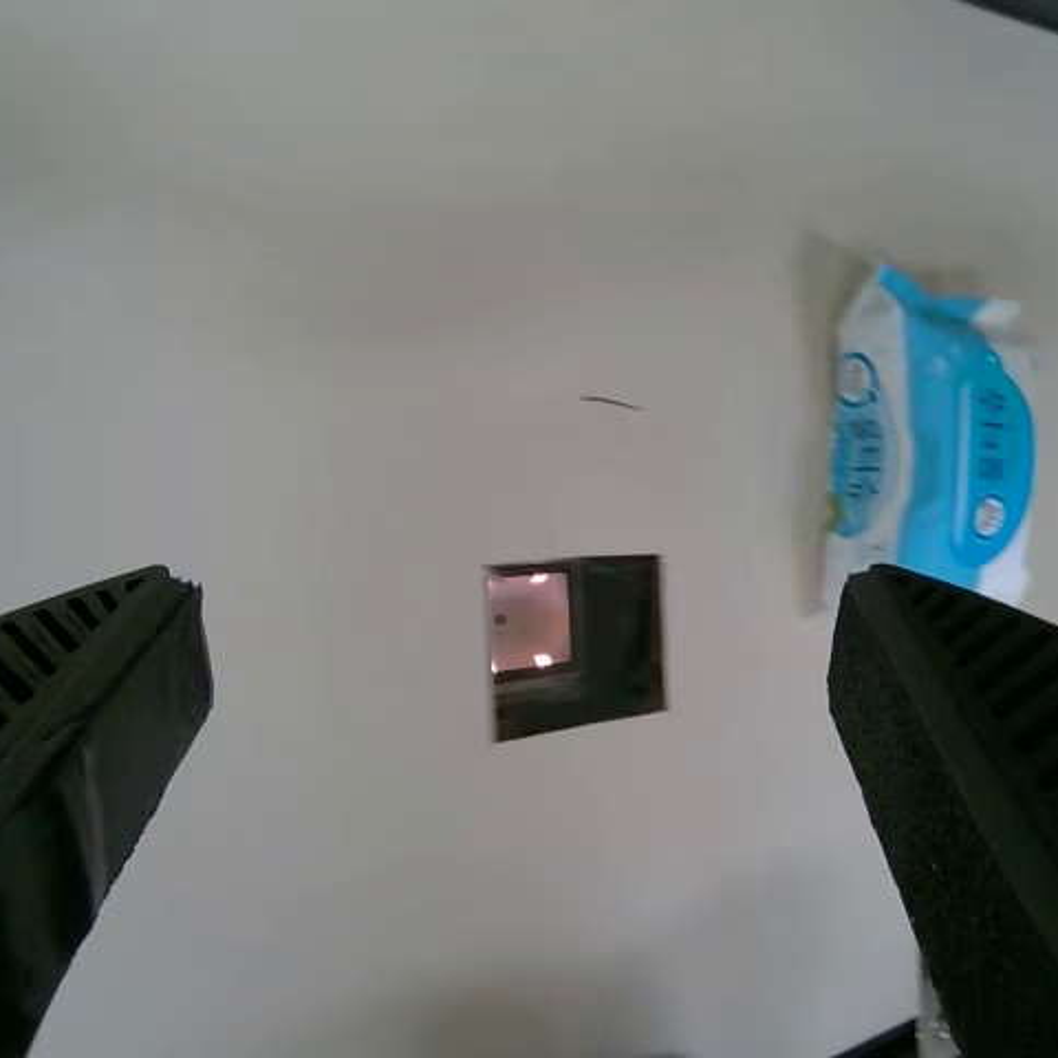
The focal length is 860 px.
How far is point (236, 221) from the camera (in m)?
0.25
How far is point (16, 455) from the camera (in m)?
0.23
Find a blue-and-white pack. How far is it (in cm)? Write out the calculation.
Location: (935, 424)
Opposite edges: (833, 435), (1031, 445)
Apparent span = sqrt((1031 - 833)**2 + (445 - 435)**2) = 198 px
Physical span ~ 7.4 cm
Depth = focal length * physical span / apparent span = 860 * 7.4 / 198 = 32.1 cm
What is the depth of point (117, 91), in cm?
24.0
